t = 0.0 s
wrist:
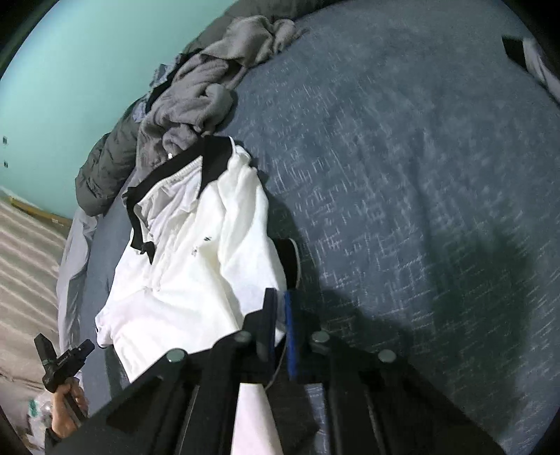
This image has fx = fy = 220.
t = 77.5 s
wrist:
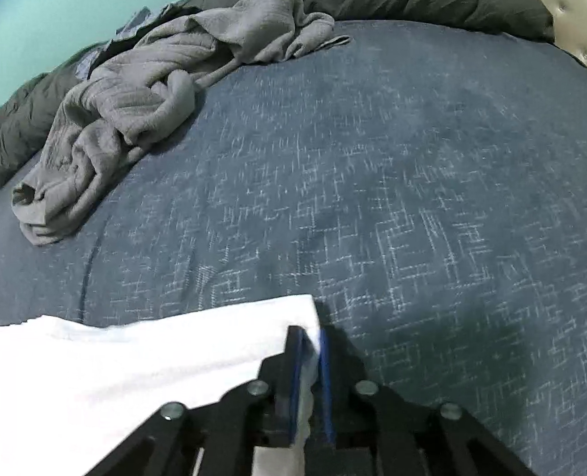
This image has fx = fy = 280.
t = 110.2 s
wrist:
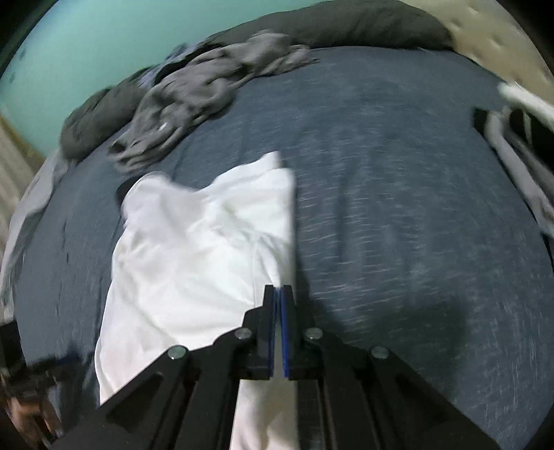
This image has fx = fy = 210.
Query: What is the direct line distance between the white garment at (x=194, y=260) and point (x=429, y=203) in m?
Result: 0.216 m
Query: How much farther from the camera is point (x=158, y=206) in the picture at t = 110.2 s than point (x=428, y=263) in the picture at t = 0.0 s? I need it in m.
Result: 0.075 m
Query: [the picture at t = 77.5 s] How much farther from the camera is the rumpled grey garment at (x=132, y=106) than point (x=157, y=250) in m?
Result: 0.060 m
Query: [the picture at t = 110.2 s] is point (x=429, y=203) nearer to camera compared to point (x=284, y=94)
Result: yes
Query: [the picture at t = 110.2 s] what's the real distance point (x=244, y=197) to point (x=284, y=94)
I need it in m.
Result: 0.279 m
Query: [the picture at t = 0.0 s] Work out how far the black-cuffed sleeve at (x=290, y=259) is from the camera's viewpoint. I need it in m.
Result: 0.158 m
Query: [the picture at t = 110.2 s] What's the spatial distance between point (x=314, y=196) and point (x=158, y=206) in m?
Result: 0.151 m
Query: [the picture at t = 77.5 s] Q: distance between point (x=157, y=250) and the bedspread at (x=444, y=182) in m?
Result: 0.203 m
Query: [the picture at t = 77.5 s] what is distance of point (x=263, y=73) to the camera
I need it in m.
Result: 0.335 m
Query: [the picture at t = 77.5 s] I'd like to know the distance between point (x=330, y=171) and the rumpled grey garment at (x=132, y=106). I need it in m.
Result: 0.233 m
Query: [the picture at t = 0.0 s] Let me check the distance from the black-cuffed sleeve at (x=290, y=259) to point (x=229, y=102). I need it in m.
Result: 0.330 m
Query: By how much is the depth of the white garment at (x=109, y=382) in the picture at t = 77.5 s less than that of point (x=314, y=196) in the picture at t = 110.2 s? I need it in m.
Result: 0.075 m
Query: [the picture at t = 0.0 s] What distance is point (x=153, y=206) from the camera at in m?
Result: 0.301 m
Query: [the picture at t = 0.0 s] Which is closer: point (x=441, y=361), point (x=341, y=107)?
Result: point (x=441, y=361)
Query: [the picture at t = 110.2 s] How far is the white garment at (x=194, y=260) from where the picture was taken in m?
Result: 0.161 m
